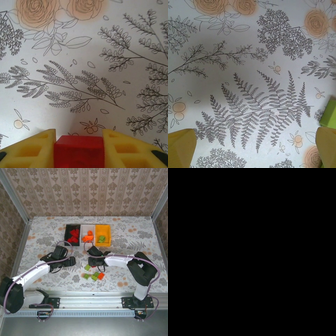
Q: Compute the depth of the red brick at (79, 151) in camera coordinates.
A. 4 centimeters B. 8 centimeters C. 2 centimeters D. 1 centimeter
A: B
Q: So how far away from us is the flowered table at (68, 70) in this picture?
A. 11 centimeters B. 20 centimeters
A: A
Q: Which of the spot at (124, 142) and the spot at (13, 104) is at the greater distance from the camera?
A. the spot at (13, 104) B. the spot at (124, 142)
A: A
